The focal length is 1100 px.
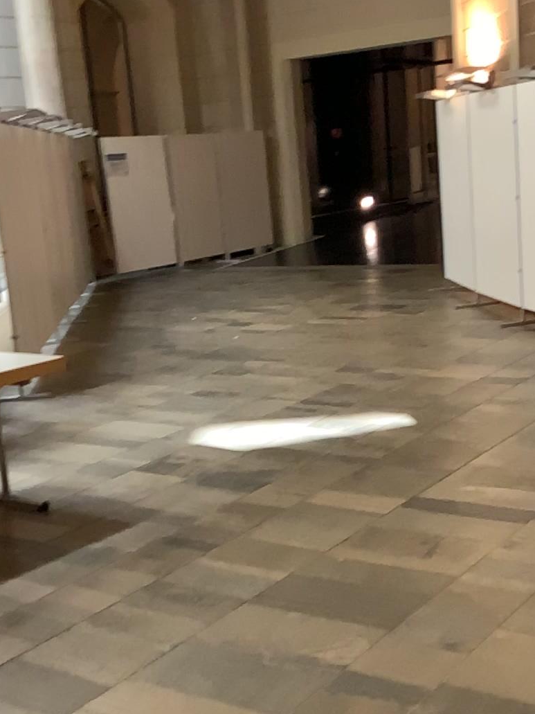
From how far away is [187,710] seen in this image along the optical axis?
3197mm

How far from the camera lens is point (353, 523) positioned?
465 centimetres

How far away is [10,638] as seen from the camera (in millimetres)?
3812

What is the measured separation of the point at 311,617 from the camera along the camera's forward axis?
12.3 ft

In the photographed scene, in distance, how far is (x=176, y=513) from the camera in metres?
4.97

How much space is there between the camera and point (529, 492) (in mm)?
4806
